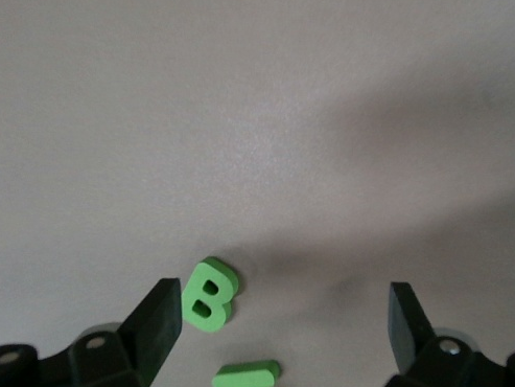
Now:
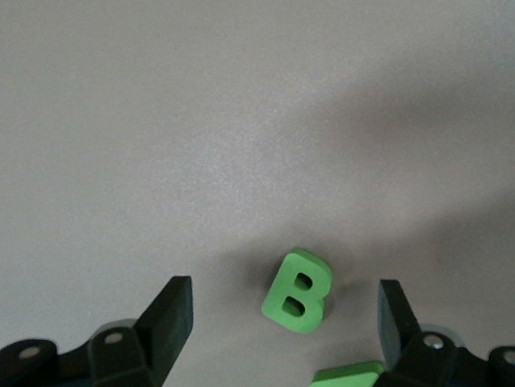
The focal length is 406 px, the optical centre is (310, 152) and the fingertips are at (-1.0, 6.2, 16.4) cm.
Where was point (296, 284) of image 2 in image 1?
[204, 289]
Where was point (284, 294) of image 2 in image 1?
[194, 297]
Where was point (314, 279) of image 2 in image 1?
[220, 286]
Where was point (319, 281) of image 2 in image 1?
[224, 288]
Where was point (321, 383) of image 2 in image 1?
[221, 377]
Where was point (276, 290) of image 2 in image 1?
[187, 293]
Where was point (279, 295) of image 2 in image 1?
[190, 298]
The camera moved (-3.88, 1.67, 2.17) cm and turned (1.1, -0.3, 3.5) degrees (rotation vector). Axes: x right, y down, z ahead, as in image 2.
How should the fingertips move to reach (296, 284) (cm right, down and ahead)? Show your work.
In image 1: (204, 289)
Lens distortion: small
With the camera's turn undone = (204, 289) rotated by (-1.1, 0.3, -3.5) degrees = (214, 304)
Shift in x = 214 - 296 = -82 px
Pixels from centre = 214 - 310 = -96 px
Depth = (focal length × move right - pixels from centre × move ahead) / shift = (406 × (-3.88) - (-96) × 2.17) / (-82) = (-1575.28 - (-208.32)) / (-82) = -1366.96 / (-82) = 16.7 cm
Right of the camera = (x - centre x) × depth / focal length = (296 - 310) × 16.7 / 406 = -0.6 cm
Down from the camera = (y - centre y) × depth / focal length = (284 - 152) × 16.7 / 406 = 5.4 cm
From the fingertips = (right, down, depth) - fingertips = (-0.6, 5.4, 16.7) - (-1.0, 6.2, 16.4) = (0.4, -0.8, 0.3) cm
Would the fingertips close on that exact spot? yes
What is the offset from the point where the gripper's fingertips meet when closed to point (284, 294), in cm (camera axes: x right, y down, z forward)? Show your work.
In image 1: (194, 297)
Lens distortion: small
With the camera's turn undone = (194, 297) rotated by (-1.1, 0.3, -3.5) degrees = (205, 312)
Shift in x = 205 - 284 = -79 px
Pixels from centre = 205 - 310 = -105 px
Depth = (focal length × move right - pixels from centre × move ahead) / shift = (406 × (-3.88) - (-105) × 2.17) / (-79) = (-1575.28 - (-227.85)) / (-79) = -1347.43 / (-79) = 17.1 cm
Right of the camera = (x - centre x) × depth / focal length = (284 - 310) × 17.1 / 406 = -1.1 cm
Down from the camera = (y - centre y) × depth / focal length = (294 - 152) × 17.1 / 406 = 6.0 cm
From the fingertips = (right, down, depth) - fingertips = (-1.1, 6.0, 17.1) - (-1.0, 6.2, 16.4) = (-0.1, -0.2, 0.7) cm
Would the fingertips close on that exact spot? maybe
